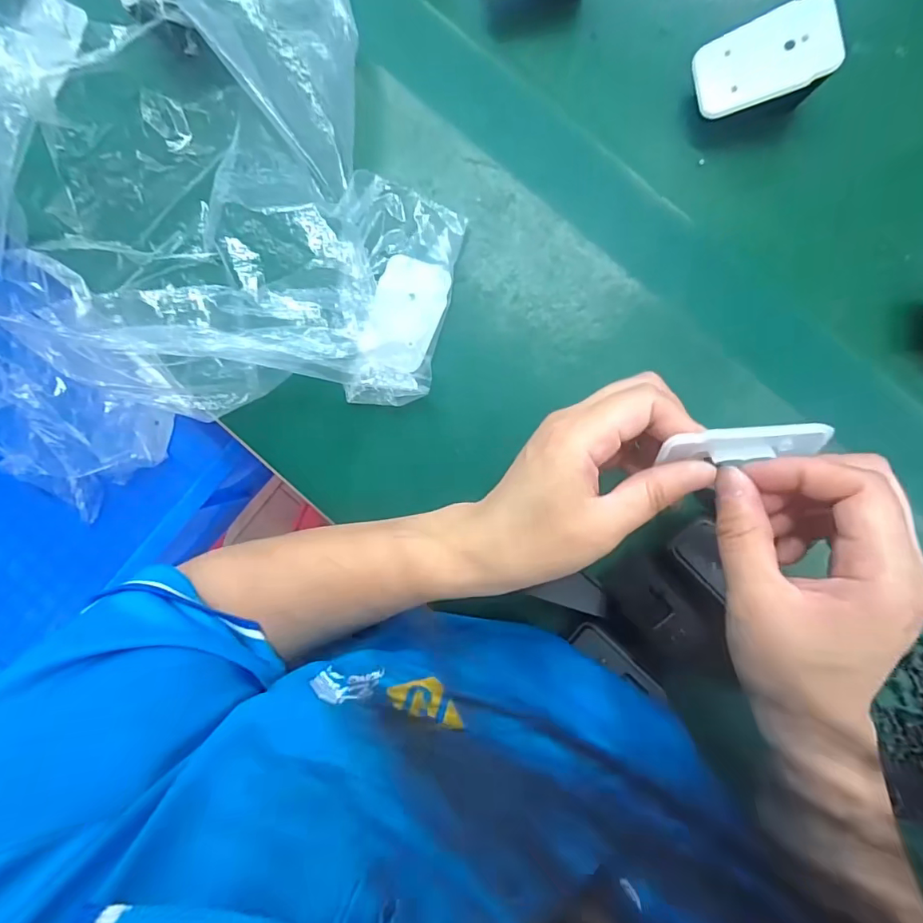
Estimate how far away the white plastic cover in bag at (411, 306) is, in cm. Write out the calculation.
Endpoints: (422, 260), (391, 368)
True size ≈ 7.3 cm
Size in pixels = √((422 - 391)² + (368 - 260)²) = 112 px
Focal length ≈ 480 px
Distance = focal length × true size / size in pixels = 480 × 7.3 / 112 = 31.3 cm
